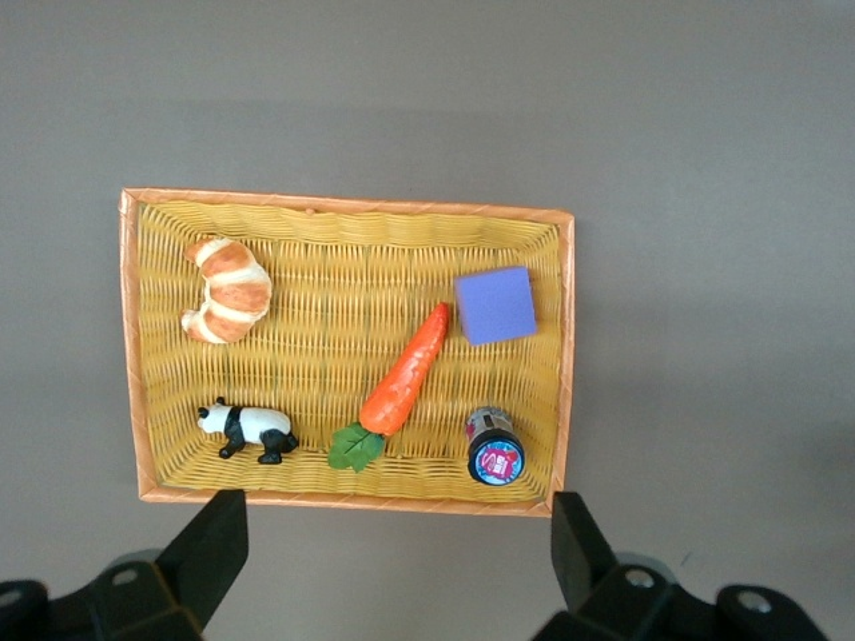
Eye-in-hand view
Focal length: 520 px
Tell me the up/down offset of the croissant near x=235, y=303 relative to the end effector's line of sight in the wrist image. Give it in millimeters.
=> Up 56mm
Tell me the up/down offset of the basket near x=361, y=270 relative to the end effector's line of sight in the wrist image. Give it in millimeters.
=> Up 86mm
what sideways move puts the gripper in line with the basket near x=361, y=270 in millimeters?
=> Left 60mm
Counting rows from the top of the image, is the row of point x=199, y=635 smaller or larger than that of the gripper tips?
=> Larger
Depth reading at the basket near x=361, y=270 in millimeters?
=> 511mm
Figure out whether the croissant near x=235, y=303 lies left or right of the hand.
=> Left
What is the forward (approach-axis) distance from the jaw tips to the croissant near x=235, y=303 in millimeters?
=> 304mm
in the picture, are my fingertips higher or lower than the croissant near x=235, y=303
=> Lower
